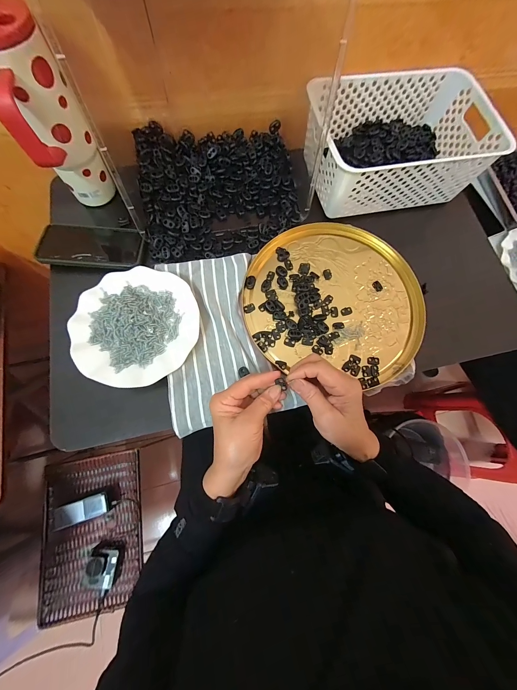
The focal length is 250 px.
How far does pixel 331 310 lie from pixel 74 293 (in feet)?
1.395

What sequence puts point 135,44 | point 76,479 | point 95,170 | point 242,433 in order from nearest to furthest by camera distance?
point 242,433 < point 135,44 < point 95,170 < point 76,479

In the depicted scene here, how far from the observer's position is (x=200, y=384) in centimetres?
37.8

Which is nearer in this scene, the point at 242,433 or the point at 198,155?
the point at 242,433

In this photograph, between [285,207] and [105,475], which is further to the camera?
[105,475]

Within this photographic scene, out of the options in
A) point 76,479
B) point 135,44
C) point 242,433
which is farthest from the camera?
point 76,479

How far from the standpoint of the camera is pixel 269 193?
0.460 meters

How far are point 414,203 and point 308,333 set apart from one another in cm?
34.9

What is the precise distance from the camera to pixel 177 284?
0.401 meters

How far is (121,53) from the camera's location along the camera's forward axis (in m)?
0.341

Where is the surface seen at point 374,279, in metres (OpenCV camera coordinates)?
(0.202, -0.114, 0.440)

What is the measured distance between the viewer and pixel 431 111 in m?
0.507

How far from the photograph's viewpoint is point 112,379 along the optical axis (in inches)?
13.93

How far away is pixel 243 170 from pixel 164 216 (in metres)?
0.171

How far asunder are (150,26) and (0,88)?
209mm

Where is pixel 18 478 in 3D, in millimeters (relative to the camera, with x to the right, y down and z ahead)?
(-859, 478, 903)

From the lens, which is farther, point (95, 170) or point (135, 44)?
point (95, 170)

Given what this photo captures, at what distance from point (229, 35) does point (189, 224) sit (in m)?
0.260

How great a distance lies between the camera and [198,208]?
1.462ft

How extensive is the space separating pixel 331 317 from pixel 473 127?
44.3 centimetres

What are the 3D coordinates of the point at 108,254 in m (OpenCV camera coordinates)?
(-0.323, -0.195, 0.545)

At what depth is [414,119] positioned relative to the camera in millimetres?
515

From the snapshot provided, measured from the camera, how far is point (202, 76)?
394mm
